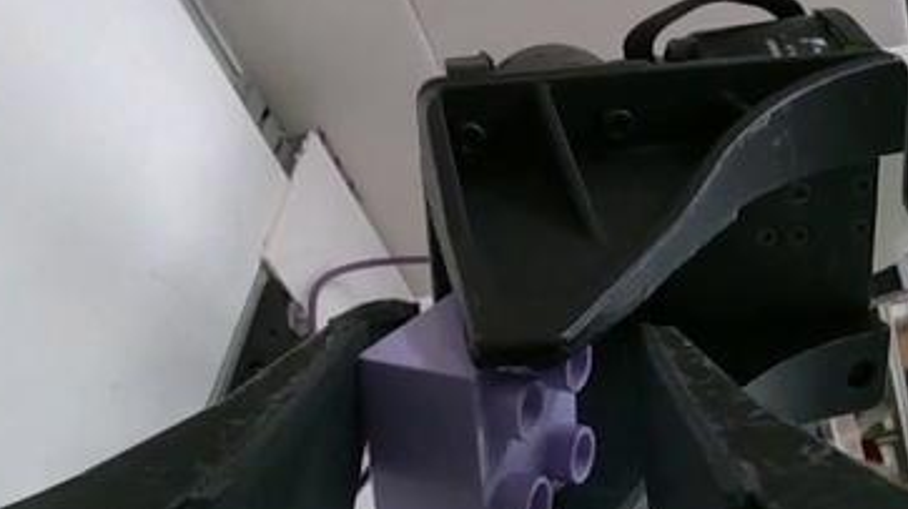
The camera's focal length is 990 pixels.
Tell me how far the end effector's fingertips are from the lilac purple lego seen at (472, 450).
2.0 centimeters
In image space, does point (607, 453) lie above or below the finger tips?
below
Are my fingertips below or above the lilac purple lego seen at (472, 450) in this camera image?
above
